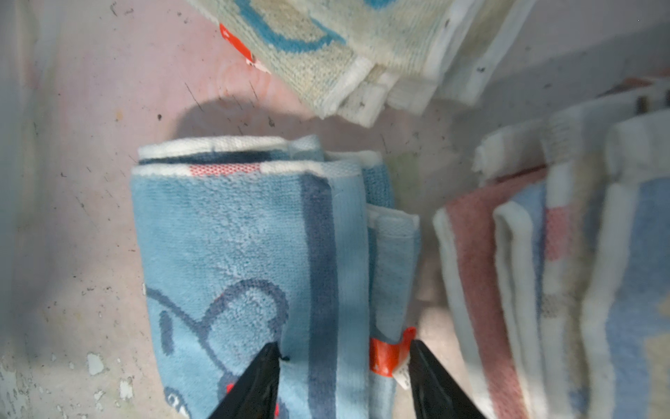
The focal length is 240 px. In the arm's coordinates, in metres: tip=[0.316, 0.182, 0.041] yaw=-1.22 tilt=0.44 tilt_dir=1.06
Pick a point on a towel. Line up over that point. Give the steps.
Towel: pixel (461, 221)
Where the gripper would land: (356, 313)
Offset right in the picture ≈ 0.043 m
Offset up in the picture ≈ 0.050 m
Picture right, in the arm's axes = (cos(yaw), sin(yaw)) = (cos(-1.22), sin(-1.22)) = (0.344, -0.939)
Picture up, in the arm's axes = (-sin(yaw), cos(yaw)) = (0.939, 0.344)
Move = offset right × picture right + offset up × picture up = 0.043 × (0.344, -0.939) + 0.050 × (0.939, 0.344) = (0.062, -0.023) m
Goal = tip + move = (0.316, 0.182) + (0.062, -0.023) = (0.378, 0.159) m
Length of the move = √(0.062² + (-0.023)²) = 0.066 m
Lined up before the move (within 0.02 m)? 0.066 ≥ 0.02, so no
